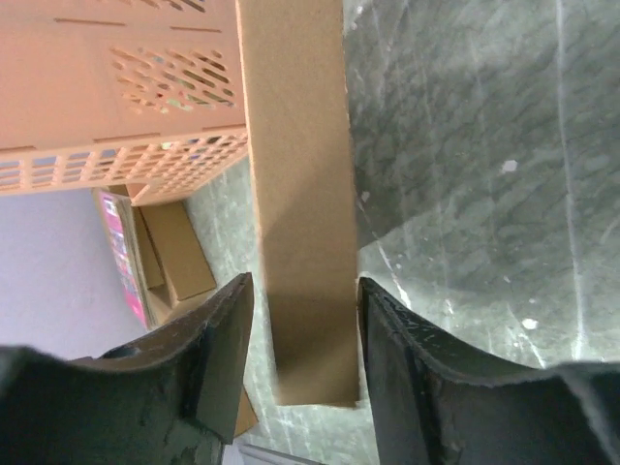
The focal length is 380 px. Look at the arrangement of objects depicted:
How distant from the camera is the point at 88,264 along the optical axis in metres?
0.680

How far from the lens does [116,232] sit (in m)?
0.555

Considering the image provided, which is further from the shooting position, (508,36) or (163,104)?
(163,104)

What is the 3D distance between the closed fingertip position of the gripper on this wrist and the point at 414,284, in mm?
158

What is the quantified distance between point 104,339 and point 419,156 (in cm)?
63.3

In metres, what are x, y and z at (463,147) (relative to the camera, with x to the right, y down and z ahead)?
(0.093, -0.053, 0.228)

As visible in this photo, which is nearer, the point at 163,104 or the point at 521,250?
the point at 521,250

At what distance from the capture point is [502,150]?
21.1cm

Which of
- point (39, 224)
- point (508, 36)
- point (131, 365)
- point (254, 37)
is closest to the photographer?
point (131, 365)

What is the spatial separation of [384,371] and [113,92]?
26.3cm

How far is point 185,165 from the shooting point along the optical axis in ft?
1.255

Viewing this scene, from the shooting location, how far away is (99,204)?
1.991 feet

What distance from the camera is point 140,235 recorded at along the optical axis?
549 mm

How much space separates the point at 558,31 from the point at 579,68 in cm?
2.0

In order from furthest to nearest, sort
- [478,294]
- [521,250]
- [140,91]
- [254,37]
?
[140,91] > [478,294] > [521,250] > [254,37]

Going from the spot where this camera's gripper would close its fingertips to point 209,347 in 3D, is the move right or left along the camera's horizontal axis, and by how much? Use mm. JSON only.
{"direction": "left", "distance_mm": 24}

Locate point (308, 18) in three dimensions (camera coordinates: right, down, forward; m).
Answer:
(0.000, -0.064, 0.112)

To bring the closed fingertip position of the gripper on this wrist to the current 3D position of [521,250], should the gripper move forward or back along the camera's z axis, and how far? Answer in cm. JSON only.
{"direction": "forward", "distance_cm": 6.8}

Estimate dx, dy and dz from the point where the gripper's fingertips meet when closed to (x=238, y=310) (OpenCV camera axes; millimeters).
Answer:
(-23, 5, -31)

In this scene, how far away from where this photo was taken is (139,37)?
0.272m

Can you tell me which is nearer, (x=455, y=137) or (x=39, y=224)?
(x=455, y=137)

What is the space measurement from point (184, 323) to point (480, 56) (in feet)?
0.678

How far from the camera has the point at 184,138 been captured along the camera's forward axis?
0.969 feet

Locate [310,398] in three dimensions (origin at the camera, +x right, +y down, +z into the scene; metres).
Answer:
(0.001, 0.059, 0.137)

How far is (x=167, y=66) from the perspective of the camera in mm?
284

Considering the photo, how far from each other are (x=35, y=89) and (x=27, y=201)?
54.4cm

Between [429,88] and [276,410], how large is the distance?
47.3 centimetres
